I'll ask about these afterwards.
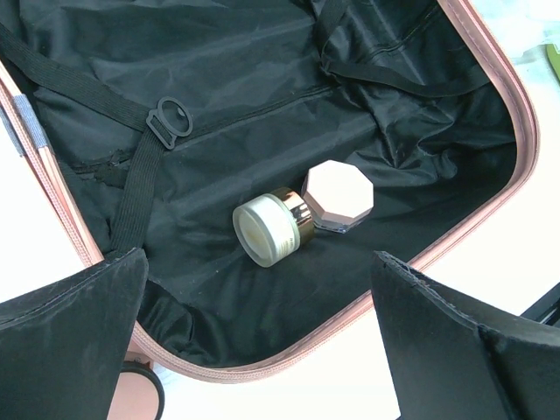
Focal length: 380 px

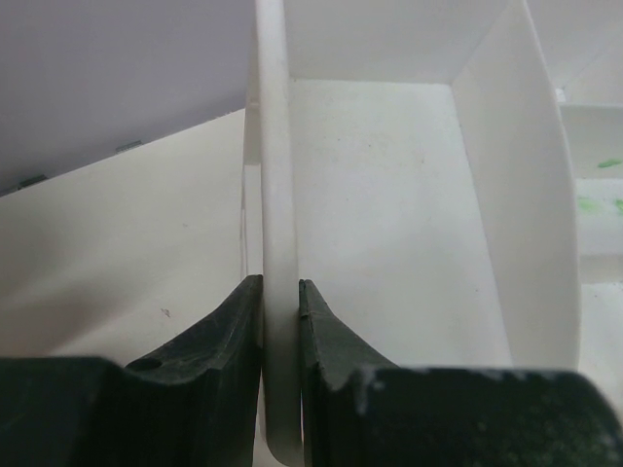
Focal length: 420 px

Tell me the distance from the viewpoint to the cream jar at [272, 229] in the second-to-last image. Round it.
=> 30 cm
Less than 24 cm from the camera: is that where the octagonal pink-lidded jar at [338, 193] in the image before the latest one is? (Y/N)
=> N
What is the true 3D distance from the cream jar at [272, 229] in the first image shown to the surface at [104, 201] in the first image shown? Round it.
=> 13 cm
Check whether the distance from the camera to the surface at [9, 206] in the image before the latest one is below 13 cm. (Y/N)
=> N
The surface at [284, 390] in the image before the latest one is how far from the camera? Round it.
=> 32 cm
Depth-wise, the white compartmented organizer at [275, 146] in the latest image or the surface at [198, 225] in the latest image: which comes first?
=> the white compartmented organizer at [275, 146] in the latest image
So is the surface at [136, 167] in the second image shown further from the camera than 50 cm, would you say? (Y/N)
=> N
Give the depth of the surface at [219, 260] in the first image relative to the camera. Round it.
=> 32 cm
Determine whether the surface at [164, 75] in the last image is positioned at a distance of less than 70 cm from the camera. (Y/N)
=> Y
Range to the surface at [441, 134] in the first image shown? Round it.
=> 43 cm
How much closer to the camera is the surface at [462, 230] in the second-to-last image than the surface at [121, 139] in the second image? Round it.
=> 9 cm
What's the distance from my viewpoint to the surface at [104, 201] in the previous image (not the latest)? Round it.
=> 29 cm
